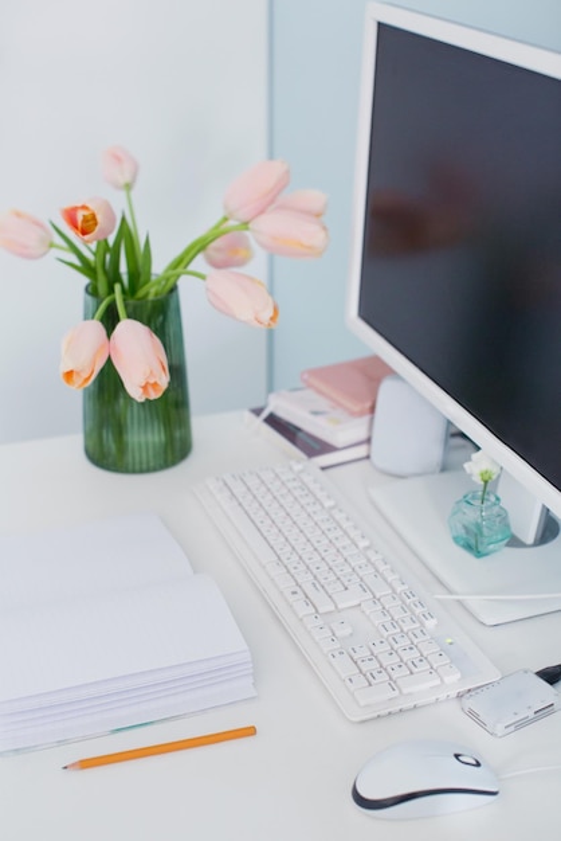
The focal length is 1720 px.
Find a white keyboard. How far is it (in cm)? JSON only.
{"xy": [344, 591], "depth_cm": 162.7}
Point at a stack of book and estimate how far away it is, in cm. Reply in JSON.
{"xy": [326, 411], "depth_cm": 194.5}
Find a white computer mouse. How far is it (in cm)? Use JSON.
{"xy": [423, 781], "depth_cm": 140.6}
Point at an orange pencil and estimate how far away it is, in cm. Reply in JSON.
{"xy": [161, 748], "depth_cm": 146.5}
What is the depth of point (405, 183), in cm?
176.0
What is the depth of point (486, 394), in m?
1.654
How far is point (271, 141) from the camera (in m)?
2.525
